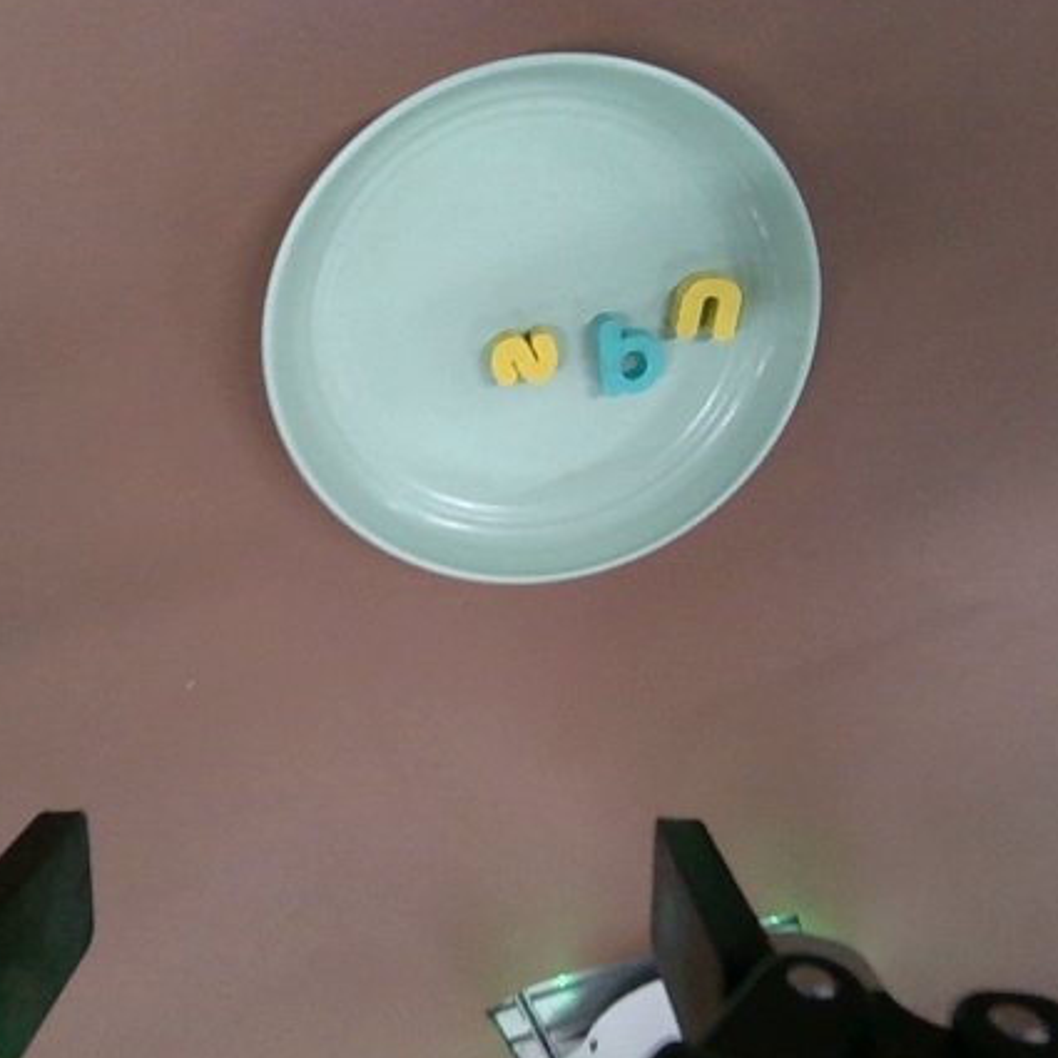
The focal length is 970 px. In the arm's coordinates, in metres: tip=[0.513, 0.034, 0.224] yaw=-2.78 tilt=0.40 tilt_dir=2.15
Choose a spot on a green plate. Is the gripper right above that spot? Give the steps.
Green plate: at (387, 262)
Where the gripper would land: (353, 365)
Error right in the picture ≈ 0.014 m
Error up in the picture ≈ 0.039 m
Picture right, in the arm's axes = (cos(yaw), sin(yaw)) = (cos(-2.78), sin(-2.78)) = (-0.935, -0.354)
Picture up, in the arm's axes = (-sin(yaw), cos(yaw)) = (0.354, -0.935)
Move = error right · picture right + error up · picture up = 0.014 · (-0.935, -0.354) + 0.039 · (0.354, -0.935) = (0.001, -0.041) m
Goal = tip + move = (0.513, 0.034) + (0.001, -0.041) = (0.514, -0.007) m
Length of the move = √(0.001² + (-0.041)²) = 0.041 m
Lined up (within 0.02 m)? 0.041 ≥ 0.02, so no
